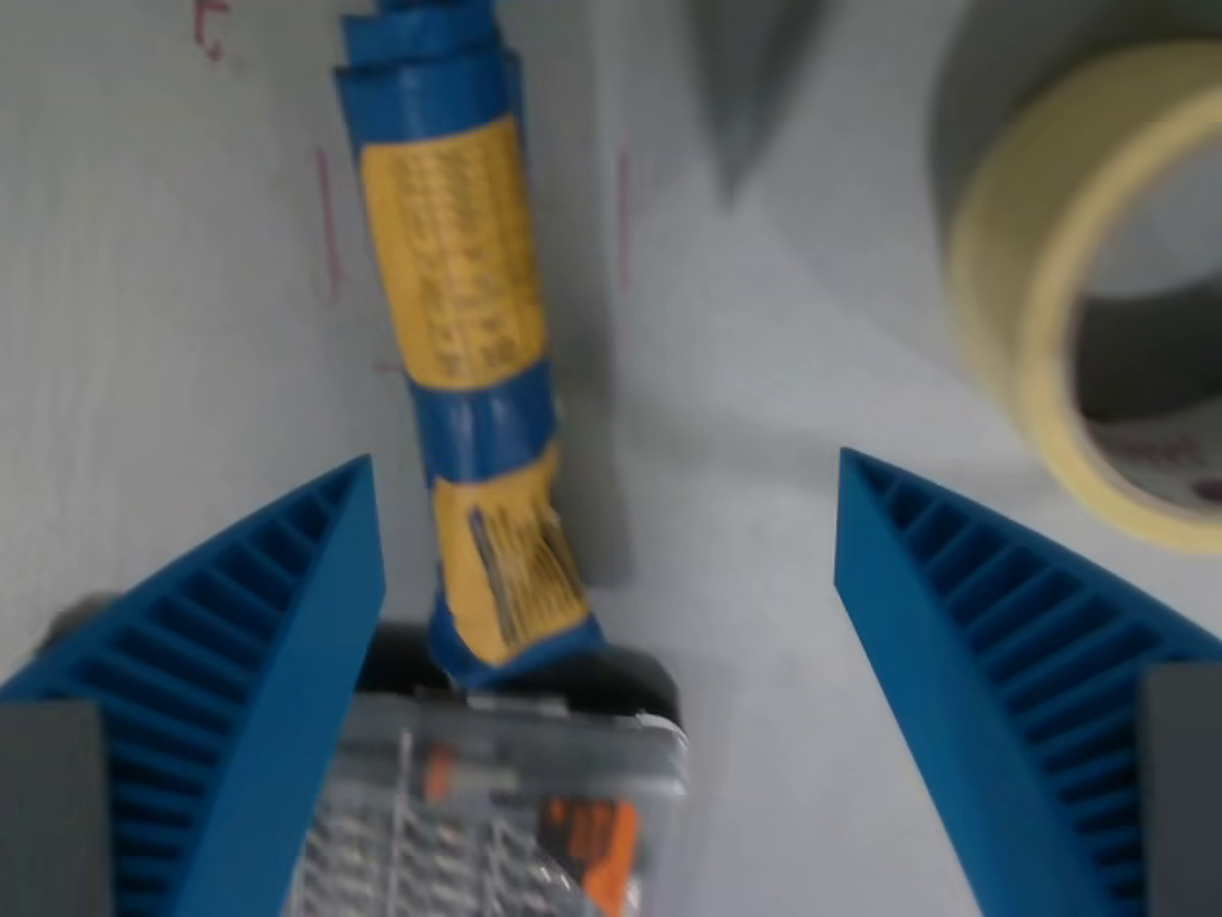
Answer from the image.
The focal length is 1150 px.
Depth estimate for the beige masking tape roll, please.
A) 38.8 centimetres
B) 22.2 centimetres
B
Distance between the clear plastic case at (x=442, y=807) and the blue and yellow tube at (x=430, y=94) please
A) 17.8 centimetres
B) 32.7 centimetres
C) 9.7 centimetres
A
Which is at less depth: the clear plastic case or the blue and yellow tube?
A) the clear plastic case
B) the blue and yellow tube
B
